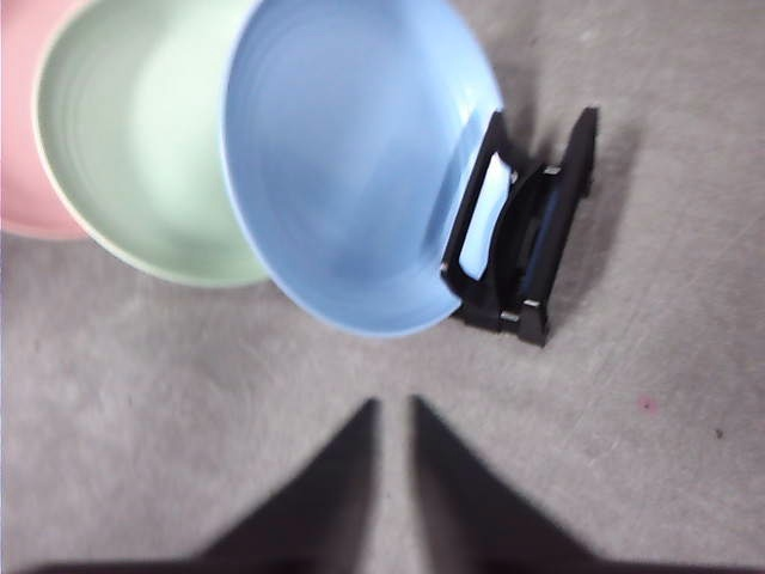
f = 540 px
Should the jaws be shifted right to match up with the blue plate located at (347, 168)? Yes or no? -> no
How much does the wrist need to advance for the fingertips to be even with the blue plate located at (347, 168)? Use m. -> 0.207 m
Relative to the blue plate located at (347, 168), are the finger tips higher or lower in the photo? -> lower
